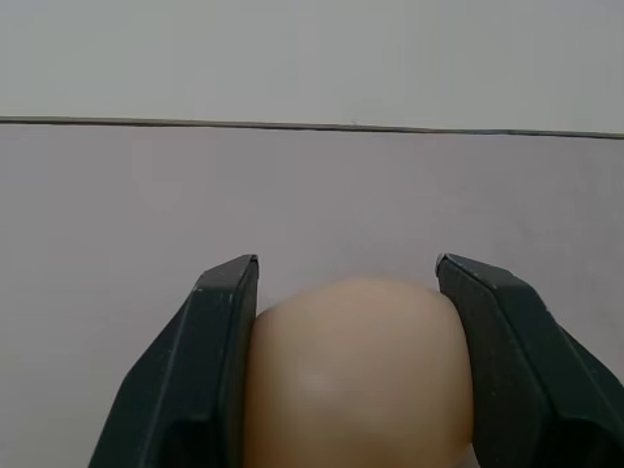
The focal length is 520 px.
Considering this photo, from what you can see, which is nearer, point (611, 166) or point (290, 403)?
point (290, 403)

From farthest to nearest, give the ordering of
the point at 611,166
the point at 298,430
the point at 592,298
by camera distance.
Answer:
the point at 611,166 → the point at 592,298 → the point at 298,430

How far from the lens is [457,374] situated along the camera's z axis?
7.8 centimetres

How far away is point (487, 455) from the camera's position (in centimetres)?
7.2

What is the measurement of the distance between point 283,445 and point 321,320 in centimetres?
1.9

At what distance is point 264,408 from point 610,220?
104 millimetres

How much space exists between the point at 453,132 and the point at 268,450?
11.0 centimetres

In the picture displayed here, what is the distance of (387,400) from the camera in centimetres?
7.2

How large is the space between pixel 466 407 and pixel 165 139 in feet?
0.340

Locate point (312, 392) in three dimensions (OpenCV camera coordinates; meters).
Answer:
(0.000, 0.022, 0.072)

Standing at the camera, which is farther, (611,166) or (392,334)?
(611,166)

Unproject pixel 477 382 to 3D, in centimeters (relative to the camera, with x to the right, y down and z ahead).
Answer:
(2.5, 2.2, 7.7)

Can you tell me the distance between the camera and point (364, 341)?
0.250ft

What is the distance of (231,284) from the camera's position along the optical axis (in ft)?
0.255

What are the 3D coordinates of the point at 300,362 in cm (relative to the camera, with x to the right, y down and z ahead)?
(-0.2, 1.9, 7.4)

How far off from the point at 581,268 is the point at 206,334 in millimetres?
92

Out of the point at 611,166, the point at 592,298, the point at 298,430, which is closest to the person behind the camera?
the point at 298,430

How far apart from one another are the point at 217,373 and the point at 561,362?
0.141 feet

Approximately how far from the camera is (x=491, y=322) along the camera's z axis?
0.073 metres

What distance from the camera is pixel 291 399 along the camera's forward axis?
0.236 ft

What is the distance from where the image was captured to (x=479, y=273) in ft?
0.268

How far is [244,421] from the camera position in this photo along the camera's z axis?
73mm
